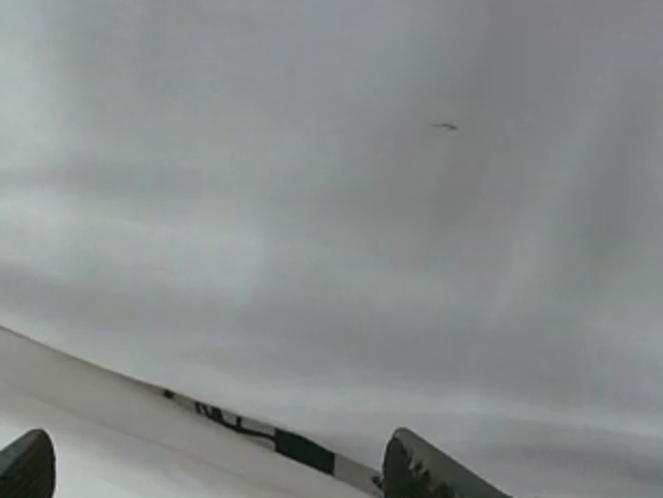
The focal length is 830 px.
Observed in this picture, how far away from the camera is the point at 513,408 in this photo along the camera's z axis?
185 mm

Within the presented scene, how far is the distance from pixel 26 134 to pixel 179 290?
0.050m

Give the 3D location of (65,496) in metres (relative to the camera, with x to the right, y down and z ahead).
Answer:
(-0.076, 0.071, 0.227)

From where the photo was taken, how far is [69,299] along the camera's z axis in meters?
0.198

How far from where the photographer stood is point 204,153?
0.588ft

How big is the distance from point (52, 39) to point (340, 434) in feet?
0.363

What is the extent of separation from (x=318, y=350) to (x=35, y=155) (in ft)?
0.259

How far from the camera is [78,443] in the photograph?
21.6 cm

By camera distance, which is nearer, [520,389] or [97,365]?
[520,389]

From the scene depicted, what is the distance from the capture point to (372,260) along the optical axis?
180 mm

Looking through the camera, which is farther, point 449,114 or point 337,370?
point 337,370

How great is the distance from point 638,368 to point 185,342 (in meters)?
0.100

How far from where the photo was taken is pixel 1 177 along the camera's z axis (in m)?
0.191

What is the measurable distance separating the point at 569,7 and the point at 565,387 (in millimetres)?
76

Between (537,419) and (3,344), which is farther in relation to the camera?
(3,344)

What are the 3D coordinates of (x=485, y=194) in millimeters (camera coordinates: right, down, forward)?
(30, -10, 170)

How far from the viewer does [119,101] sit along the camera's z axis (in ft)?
0.586

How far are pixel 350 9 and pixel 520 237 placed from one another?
0.055 metres

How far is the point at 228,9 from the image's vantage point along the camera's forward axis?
0.551ft

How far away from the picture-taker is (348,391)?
0.192m

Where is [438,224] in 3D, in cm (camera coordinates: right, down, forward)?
(2.1, -0.5, 17.4)
